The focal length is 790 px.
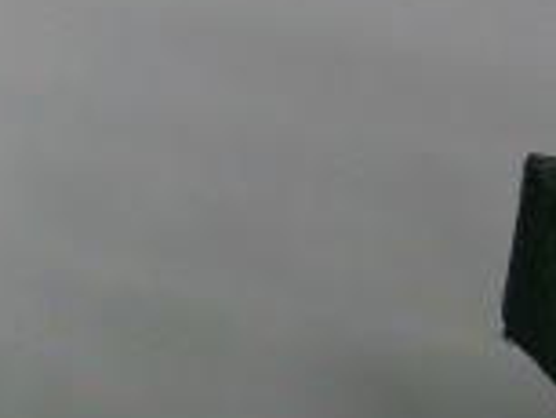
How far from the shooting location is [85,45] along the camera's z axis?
15.3 centimetres

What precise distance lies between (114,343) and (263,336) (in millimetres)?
23

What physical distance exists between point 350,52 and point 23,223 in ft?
0.238

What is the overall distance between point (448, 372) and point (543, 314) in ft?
0.118

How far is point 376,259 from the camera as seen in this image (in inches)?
5.33

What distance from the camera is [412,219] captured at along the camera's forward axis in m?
0.141

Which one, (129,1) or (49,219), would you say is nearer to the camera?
(49,219)

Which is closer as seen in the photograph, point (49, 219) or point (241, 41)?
point (49, 219)

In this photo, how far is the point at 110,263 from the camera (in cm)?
12.9

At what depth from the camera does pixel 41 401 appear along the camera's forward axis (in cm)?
11.6

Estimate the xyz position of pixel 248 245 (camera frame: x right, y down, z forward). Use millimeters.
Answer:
(-5, 6, 134)

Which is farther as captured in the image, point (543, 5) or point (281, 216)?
point (543, 5)

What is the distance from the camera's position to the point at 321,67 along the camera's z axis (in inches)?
6.17

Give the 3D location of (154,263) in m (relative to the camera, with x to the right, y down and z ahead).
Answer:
(-0.021, 0.009, 0.130)

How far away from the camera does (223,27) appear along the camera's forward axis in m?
0.159

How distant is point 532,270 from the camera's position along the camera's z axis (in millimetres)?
95

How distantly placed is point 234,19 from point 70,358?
7.7cm

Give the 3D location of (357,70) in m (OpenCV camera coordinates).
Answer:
(0.015, -0.027, 0.157)

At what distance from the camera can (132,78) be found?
5.91 inches

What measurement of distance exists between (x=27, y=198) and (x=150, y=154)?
0.023 meters

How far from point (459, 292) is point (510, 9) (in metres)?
0.069
